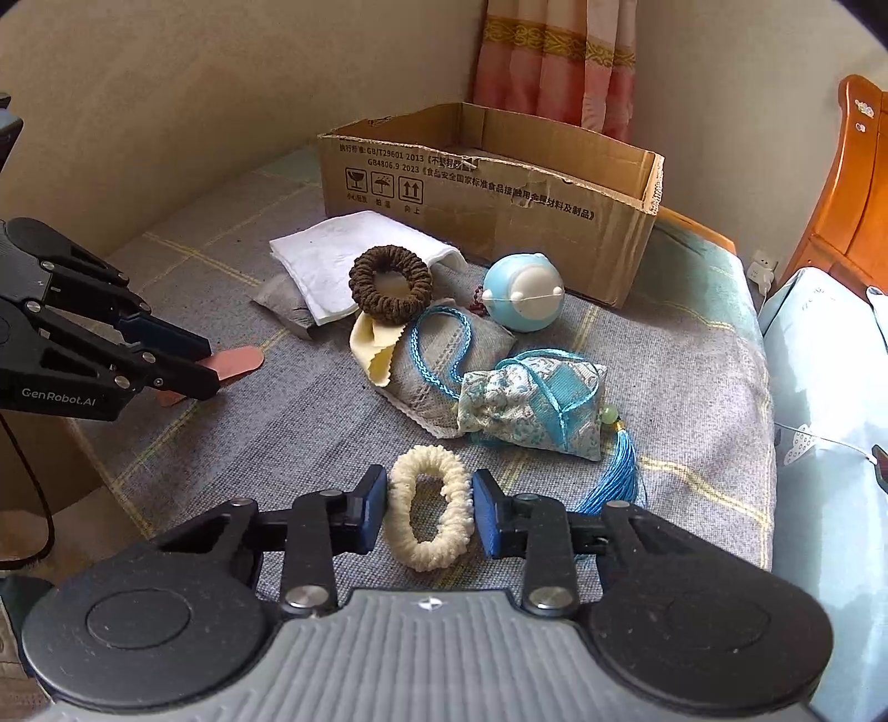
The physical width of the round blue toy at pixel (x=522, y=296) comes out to 4.5 centimeters.
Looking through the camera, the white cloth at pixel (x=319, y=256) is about 23.9 centimeters away.
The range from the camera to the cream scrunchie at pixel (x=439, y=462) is 14.4 centimeters.
